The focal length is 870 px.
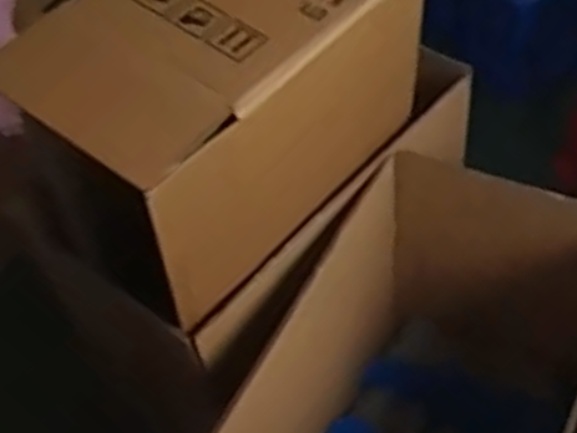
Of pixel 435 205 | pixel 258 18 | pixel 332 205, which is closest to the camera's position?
pixel 258 18

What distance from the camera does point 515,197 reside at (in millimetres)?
1157

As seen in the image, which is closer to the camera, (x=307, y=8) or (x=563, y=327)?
(x=307, y=8)

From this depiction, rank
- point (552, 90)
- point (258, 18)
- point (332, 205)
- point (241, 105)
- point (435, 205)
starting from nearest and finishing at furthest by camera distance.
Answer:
point (241, 105) → point (258, 18) → point (332, 205) → point (435, 205) → point (552, 90)

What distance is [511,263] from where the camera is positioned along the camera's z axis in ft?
3.93

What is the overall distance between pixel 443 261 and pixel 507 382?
21.4 centimetres

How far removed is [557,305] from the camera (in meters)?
1.21

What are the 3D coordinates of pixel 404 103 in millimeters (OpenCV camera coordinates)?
(152, -146, 1121)

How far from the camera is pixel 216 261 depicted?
3.147 feet

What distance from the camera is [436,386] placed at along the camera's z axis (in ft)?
4.13

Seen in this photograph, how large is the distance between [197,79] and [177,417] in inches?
17.14

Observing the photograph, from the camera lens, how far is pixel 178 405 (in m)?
1.07

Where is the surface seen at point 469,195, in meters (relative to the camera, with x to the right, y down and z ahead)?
(0.245, -0.028, 1.155)

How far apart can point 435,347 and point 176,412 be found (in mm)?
393

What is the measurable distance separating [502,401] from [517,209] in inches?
11.62

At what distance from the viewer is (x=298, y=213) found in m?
1.02

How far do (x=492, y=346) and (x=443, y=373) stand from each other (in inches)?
3.31

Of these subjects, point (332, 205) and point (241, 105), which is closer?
point (241, 105)

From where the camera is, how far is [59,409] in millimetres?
1082

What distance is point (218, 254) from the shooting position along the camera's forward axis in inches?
37.78

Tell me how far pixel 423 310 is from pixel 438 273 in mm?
64

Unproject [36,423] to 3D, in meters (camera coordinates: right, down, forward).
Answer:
(-0.300, 0.251, 1.080)

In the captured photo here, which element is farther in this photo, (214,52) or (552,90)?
(552,90)
